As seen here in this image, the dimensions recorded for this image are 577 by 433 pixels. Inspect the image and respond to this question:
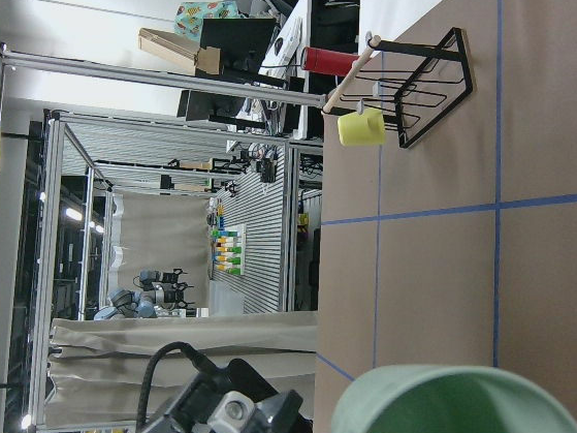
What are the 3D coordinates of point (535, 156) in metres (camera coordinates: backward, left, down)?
(-0.650, -0.341, -0.083)

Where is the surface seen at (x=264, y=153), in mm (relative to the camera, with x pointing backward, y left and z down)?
(-2338, 116, -309)

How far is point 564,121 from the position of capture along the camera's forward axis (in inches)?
23.87

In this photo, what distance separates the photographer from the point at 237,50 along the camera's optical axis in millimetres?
2167

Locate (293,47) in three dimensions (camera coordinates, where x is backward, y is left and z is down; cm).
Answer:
(-226.0, -2.5, -80.5)

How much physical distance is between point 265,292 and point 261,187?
543 mm

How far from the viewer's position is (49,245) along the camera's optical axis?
1.781m

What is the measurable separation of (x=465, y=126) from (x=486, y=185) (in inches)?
4.76

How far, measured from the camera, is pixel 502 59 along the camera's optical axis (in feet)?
2.374

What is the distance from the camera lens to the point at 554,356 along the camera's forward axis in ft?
1.976

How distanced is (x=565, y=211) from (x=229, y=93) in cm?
101.2

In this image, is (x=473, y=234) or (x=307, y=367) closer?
(x=473, y=234)

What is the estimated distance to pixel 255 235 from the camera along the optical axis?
2.499 m

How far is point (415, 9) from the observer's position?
1185 mm

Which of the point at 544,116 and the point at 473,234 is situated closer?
the point at 544,116

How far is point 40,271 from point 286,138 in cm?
107.8

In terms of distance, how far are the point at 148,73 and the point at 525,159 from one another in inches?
40.58

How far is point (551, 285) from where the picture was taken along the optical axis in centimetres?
61.3

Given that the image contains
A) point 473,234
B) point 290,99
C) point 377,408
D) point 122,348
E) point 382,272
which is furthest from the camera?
point 122,348

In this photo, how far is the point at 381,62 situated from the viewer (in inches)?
44.57

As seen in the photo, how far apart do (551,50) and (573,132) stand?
124 millimetres

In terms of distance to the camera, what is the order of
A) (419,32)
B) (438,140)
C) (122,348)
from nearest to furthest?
(438,140)
(419,32)
(122,348)

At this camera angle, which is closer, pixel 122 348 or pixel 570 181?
pixel 570 181
